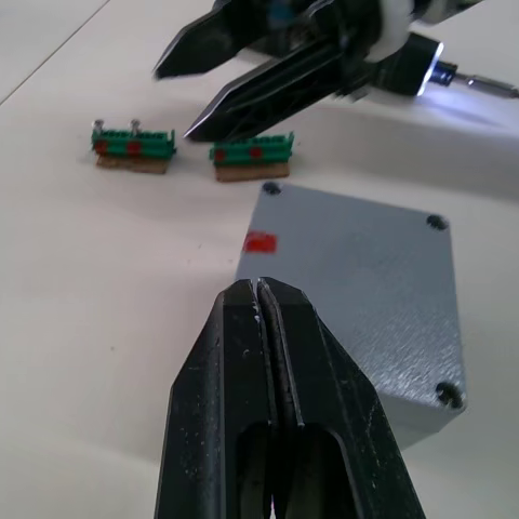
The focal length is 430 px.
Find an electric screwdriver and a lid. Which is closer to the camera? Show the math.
Electric screwdriver: at (430, 74), depth ≈ 29.0 cm
Lid: at (349, 283), depth ≈ 14.0 cm
Comparison: 14.0 < 29.0
Closer to the camera: lid
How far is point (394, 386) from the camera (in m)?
0.119
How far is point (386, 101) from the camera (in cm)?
29.4
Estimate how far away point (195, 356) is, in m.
0.071
